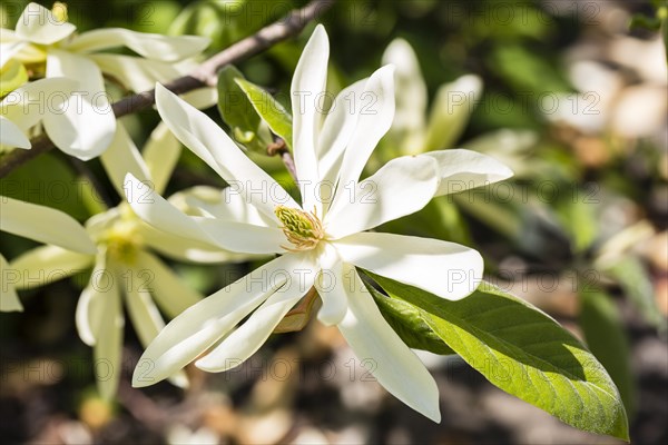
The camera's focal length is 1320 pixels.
1. distance from camera to the greenish yellow stamen cone near column 300, row 228?
It's about 42 cm away.
2. distance from camera to the green leaf near column 523, row 354?
It's about 41 cm away.
3. distance from camera to the white magnolia flower near column 314, row 233?
It's about 42 cm away.
4. distance from camera to the spot at pixel column 362, row 219?
It's about 41 cm away.
5. distance from camera to the spot at pixel column 365, row 338?
It's about 41 cm away.
6. distance from camera to the spot at pixel column 116, row 229?
It's about 52 cm away.
7. Estimate depth: the spot at pixel column 340, row 241.
That's 42 cm.
